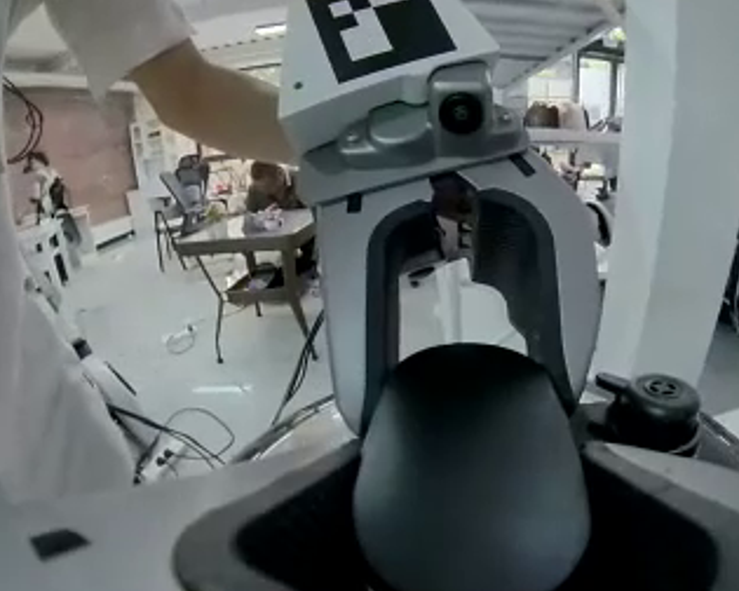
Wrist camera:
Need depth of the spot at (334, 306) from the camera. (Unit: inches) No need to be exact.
About 5 inches
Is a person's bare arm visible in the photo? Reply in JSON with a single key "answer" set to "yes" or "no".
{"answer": "yes"}
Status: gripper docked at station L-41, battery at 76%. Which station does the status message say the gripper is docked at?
Station L-41
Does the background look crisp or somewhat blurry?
Somewhat blurry
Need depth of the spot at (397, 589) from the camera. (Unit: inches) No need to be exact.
About 3 inches
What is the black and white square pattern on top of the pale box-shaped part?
A fiducial marker
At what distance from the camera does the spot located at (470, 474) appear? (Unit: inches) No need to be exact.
About 3 inches
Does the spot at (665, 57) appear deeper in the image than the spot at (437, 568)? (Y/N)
Y
